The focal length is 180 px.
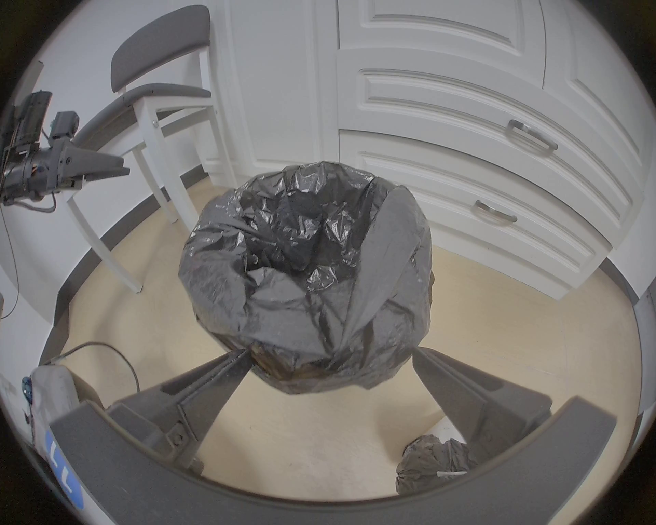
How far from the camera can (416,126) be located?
275mm

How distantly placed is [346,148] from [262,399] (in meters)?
0.557

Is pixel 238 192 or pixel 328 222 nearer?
pixel 238 192

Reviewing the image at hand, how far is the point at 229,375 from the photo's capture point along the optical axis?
0.068 meters

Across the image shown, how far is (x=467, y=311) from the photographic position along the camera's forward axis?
33.0 cm

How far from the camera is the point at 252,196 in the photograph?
180 millimetres

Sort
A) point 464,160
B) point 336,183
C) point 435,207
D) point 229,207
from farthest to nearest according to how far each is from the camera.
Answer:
1. point 435,207
2. point 464,160
3. point 336,183
4. point 229,207

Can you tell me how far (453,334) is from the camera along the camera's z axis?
0.301 metres

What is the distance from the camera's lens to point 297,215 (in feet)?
0.721

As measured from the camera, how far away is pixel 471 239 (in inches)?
15.06

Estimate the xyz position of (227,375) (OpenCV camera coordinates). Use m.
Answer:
(-0.046, 0.052, 0.066)

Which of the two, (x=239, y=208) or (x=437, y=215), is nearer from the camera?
(x=239, y=208)

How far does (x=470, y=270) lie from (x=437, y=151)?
31.7cm

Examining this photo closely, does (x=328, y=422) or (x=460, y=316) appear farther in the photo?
(x=460, y=316)

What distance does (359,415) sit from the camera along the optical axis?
8.92 inches

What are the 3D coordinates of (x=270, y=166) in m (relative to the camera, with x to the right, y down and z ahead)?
(-0.198, -0.331, 0.550)

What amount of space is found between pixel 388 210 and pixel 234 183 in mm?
685

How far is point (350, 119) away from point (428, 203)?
0.884 feet

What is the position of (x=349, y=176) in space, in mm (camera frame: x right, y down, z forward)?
(26, -101, 195)

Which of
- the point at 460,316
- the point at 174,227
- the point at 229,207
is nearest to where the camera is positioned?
the point at 229,207

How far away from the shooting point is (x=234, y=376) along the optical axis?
2.85 inches

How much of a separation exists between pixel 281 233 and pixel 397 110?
33.5 centimetres

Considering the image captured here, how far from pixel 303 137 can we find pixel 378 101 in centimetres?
22.1
